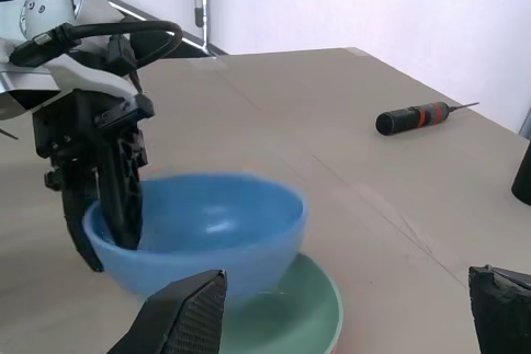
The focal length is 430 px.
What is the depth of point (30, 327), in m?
0.332
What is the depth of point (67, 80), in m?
0.257
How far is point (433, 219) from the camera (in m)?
0.504
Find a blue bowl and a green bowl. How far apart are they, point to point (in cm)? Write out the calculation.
Blue bowl: pixel (236, 223), depth ≈ 34.2 cm
Green bowl: pixel (282, 334), depth ≈ 33.4 cm
Difference in the image plane ≈ 9.4 cm
Depth difference = 34.2 − 33.4 = 0.8 cm
Straight-line distance = √(difference in the image plane² + depth difference²) = √(9.4² + 0.8²) = 9.4 cm
